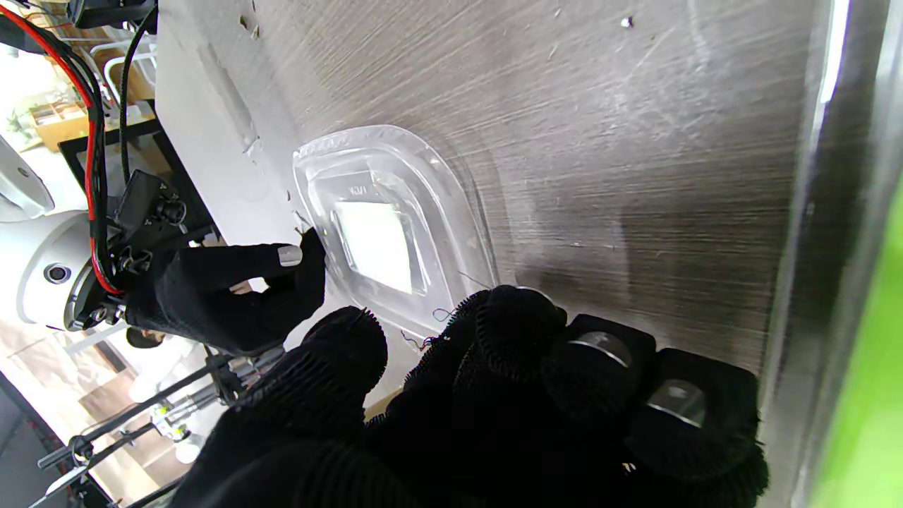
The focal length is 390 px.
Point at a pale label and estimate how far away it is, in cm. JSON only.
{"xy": [394, 233], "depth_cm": 21.3}
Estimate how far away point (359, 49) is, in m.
0.16
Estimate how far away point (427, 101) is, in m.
0.14
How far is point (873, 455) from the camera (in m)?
0.09
